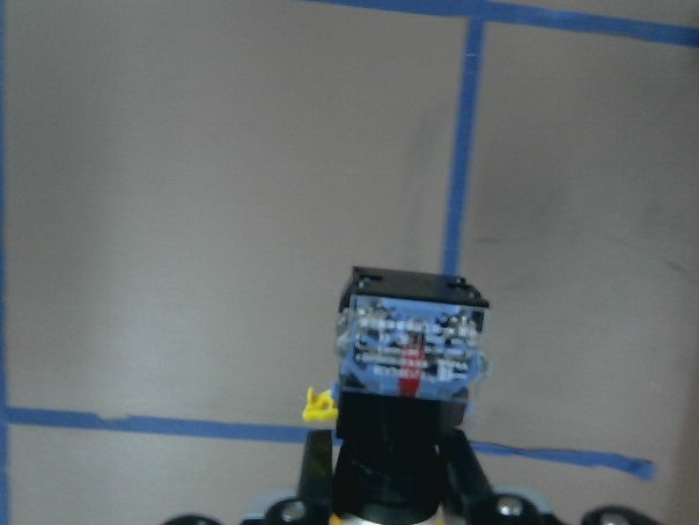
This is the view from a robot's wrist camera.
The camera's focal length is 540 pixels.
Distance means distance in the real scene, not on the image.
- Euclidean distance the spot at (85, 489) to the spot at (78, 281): 12.0 centimetres
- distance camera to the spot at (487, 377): 30.6 centimetres
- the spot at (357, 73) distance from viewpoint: 27.8 centimetres
